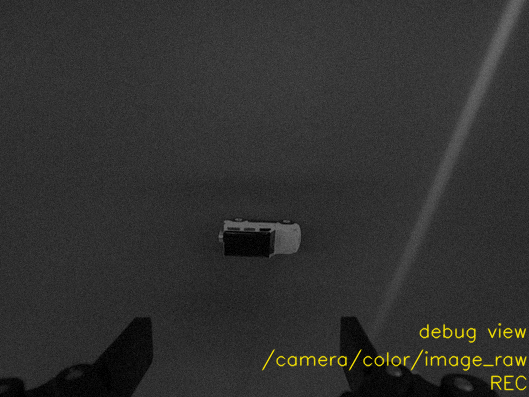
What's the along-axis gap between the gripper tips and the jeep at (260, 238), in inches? 12.8
